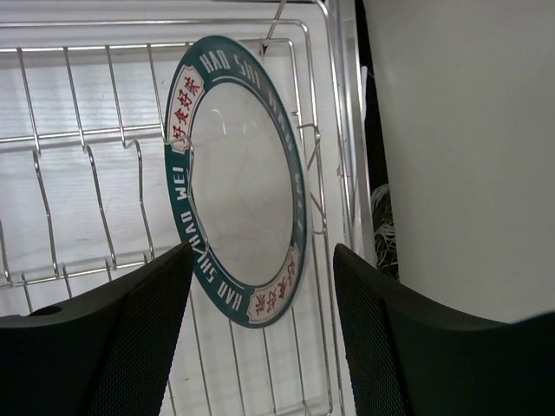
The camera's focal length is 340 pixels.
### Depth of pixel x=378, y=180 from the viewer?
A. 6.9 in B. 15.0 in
B

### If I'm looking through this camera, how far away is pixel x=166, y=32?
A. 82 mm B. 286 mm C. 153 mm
B

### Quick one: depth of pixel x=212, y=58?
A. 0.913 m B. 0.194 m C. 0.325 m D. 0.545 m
B

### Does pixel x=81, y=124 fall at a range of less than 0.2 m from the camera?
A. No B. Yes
A

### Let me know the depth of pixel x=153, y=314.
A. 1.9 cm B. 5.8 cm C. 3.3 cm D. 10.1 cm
D

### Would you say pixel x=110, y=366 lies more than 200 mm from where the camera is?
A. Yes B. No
B

